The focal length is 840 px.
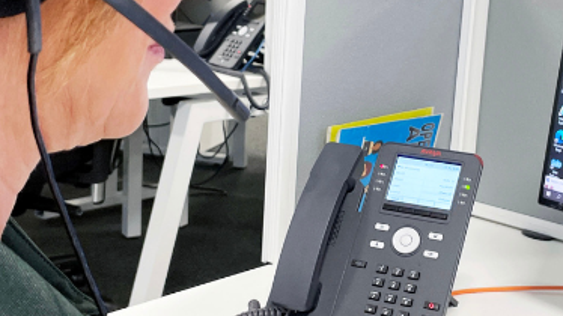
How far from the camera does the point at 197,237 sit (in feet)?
10.2

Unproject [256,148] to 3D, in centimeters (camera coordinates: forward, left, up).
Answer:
(430, 13, 5)

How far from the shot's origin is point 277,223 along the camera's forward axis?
1124mm

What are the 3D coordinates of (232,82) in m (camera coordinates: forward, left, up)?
(2.25, 0.13, 0.20)

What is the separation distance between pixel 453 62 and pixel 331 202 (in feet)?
1.46

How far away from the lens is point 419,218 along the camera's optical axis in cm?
90

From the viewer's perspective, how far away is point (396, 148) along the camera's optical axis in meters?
0.96

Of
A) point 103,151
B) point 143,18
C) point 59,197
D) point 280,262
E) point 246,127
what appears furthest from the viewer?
point 246,127

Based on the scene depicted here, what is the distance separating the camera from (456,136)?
1.29 meters

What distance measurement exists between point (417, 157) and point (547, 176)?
143 mm

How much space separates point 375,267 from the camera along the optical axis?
88 cm

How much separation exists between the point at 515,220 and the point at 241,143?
9.44ft

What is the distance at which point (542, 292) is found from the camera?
3.24 ft

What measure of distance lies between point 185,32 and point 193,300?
1.95 metres

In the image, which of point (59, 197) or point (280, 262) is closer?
point (59, 197)

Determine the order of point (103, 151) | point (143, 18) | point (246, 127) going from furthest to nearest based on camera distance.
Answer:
point (246, 127)
point (103, 151)
point (143, 18)

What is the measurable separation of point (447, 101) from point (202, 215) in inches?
85.6

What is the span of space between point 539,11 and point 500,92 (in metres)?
0.13

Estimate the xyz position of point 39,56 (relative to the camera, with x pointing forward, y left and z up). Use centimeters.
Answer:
(40, 11, 5)

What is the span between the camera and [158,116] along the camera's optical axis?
13.0 ft

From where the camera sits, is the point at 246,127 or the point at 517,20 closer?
the point at 517,20

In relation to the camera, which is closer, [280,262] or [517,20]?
[280,262]

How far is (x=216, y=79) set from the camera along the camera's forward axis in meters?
0.43
